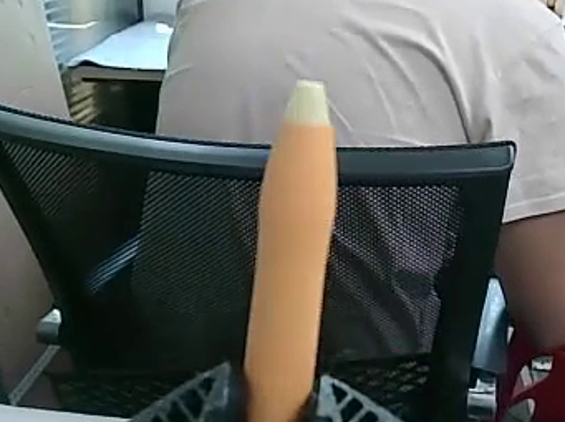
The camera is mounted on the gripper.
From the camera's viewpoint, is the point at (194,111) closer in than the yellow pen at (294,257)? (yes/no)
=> No.
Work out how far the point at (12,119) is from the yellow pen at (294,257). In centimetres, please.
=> 53.5
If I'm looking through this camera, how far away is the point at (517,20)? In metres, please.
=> 0.709
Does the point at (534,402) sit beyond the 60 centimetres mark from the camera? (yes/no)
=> Yes.
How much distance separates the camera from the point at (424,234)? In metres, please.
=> 0.620
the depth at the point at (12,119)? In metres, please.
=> 0.613
